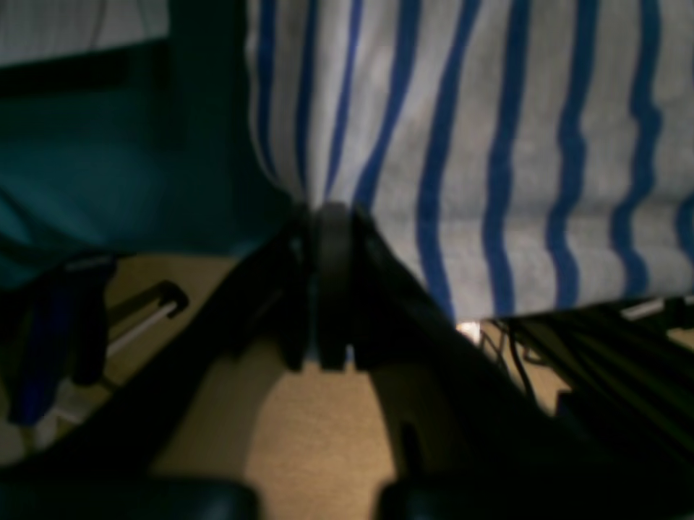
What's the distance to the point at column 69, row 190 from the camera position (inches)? It's roughly 6.1 in from the lens.
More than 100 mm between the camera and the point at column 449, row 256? yep
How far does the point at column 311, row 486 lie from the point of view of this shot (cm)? Looks like 103.0 cm.
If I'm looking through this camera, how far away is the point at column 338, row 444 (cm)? Estimated at 100.4 cm.
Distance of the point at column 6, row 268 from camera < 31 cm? yep
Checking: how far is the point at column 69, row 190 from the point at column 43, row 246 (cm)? About 3.0 cm apart.
